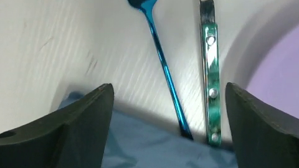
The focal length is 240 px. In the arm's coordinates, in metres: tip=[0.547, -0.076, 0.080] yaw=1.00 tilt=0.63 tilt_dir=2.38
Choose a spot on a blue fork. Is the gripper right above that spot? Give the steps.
Blue fork: pixel (149, 14)
Spot straight below the gripper: (160, 66)
Offset right in the picture ≈ -0.008 m
Offset up in the picture ≈ 0.042 m
Picture right, in the arm's axes = (cos(yaw), sin(yaw)) = (cos(1.00), sin(1.00)) = (0.540, 0.841)
Picture up, in the arm's axes = (-sin(yaw), cos(yaw)) = (-0.841, 0.540)
Move = offset right × picture right + offset up × picture up = -0.008 × (0.540, 0.841) + 0.042 × (-0.841, 0.540) = (-0.040, 0.016) m
Goal = tip + move = (0.547, -0.076) + (-0.040, 0.016) = (0.507, -0.060) m
Length of the move = √((-0.040)² + 0.016²) = 0.043 m
Lined up (within 0.02 m)? 0.043 ≥ 0.02, so no
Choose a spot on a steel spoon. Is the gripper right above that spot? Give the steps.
Steel spoon: pixel (209, 33)
Spot straight below the gripper: (160, 66)
Offset right in the picture ≈ 0.037 m
Offset up in the picture ≈ 0.027 m
Picture right, in the arm's axes = (cos(yaw), sin(yaw)) = (cos(1.00), sin(1.00)) = (0.540, 0.841)
Picture up, in the arm's axes = (-sin(yaw), cos(yaw)) = (-0.841, 0.540)
Move = offset right × picture right + offset up × picture up = 0.037 × (0.540, 0.841) + 0.027 × (-0.841, 0.540) = (-0.003, 0.046) m
Goal = tip + move = (0.547, -0.076) + (-0.003, 0.046) = (0.544, -0.030) m
Length of the move = √((-0.003)² + 0.046²) = 0.046 m
Lined up (within 0.02 m)? 0.046 ≥ 0.02, so no
